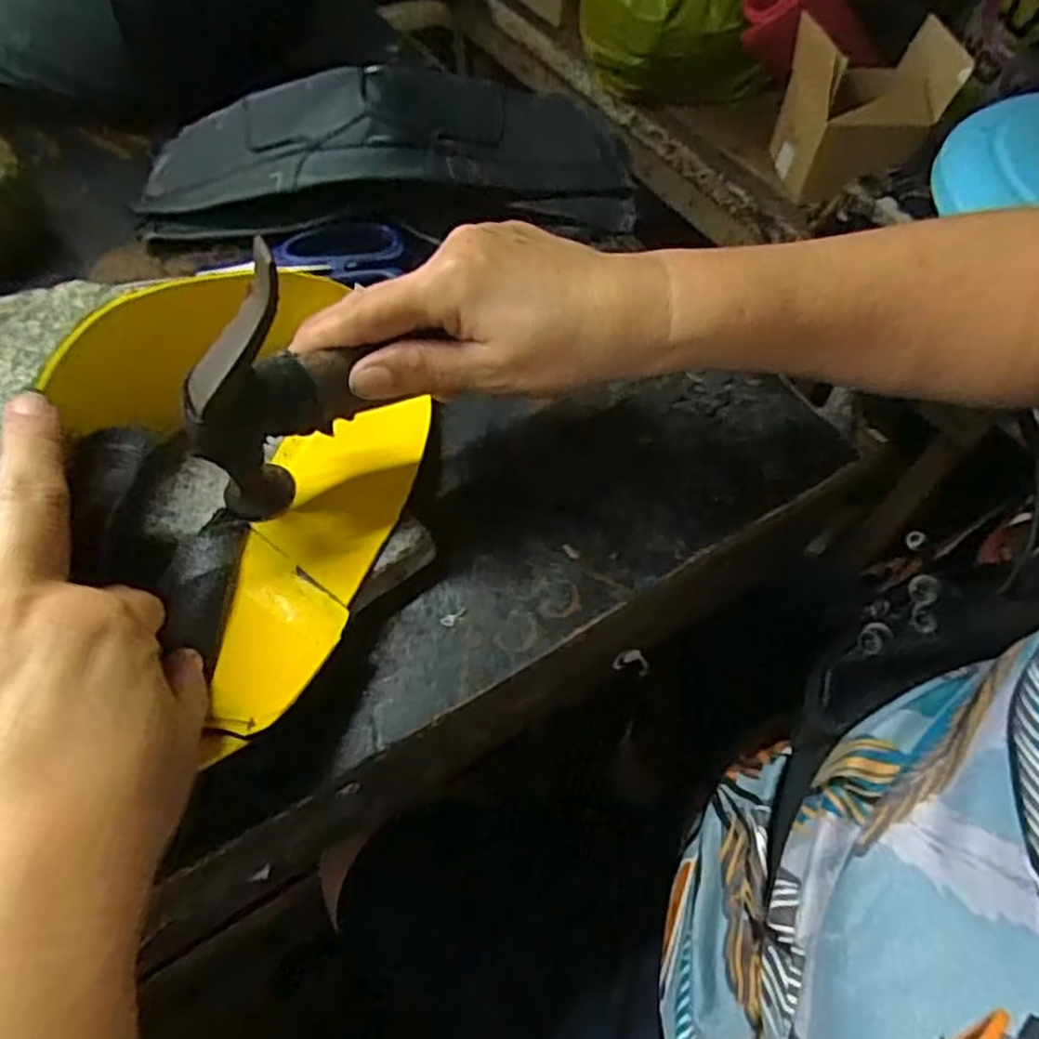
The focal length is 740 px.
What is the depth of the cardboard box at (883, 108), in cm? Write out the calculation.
Opposite edges: (790, 73), (972, 73)
Real size ≈ 21.9 cm
Size in the image = 972 − 790 = 182 px
Depth = focal length × real size ÷ size in the image = 740 × 21.9 ÷ 182 = 89.0 cm
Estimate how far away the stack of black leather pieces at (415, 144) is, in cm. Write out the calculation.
Opposite edges: (141, 191), (632, 182)
Real size ≈ 30.2 cm
Size in the image = √((632 − 141)² + (191 − 182)²) = 491 px
Depth = focal length × real size ÷ size in the image = 740 × 30.2 ÷ 491 = 45.5 cm
